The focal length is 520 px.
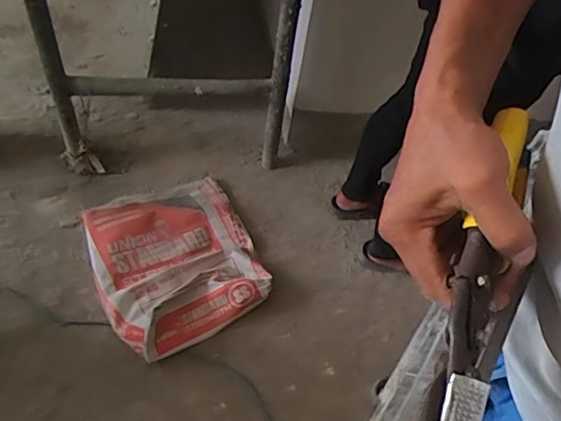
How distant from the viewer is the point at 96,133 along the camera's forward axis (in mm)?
1794

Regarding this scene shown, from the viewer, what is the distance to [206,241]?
1516mm

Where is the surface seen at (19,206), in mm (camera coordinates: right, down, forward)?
(-768, -12, 1533)

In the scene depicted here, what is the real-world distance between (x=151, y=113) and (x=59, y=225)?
0.536m

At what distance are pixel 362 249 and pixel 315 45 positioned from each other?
0.604m

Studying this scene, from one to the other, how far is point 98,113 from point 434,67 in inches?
63.39

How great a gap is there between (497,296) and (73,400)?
3.757 feet

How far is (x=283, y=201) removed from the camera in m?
1.642

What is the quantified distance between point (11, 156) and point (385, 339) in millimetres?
1261

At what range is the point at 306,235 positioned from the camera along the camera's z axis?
5.174 ft

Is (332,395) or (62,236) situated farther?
(62,236)

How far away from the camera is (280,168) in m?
1.744

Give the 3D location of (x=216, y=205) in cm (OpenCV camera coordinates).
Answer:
(-19.3, -1.4, 157.8)

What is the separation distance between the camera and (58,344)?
1.287 m

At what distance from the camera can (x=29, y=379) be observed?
1215mm

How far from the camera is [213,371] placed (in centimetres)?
130.0

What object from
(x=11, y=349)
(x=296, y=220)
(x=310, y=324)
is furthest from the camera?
(x=296, y=220)

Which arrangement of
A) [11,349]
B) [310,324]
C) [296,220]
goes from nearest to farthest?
[11,349]
[310,324]
[296,220]

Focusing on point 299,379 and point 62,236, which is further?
point 62,236

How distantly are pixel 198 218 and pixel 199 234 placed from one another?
0.052 metres

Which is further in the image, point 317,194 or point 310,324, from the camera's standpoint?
point 317,194

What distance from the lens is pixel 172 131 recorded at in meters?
1.787

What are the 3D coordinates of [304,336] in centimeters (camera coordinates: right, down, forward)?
(6.5, 33.8, 139.4)
